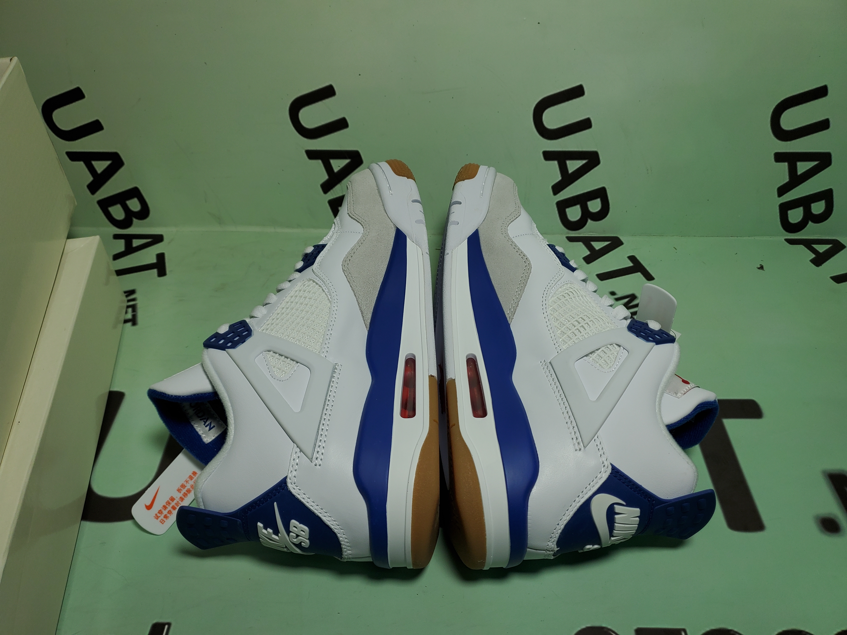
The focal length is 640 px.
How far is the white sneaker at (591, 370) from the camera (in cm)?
41.4
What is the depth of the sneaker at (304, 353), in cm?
41.1
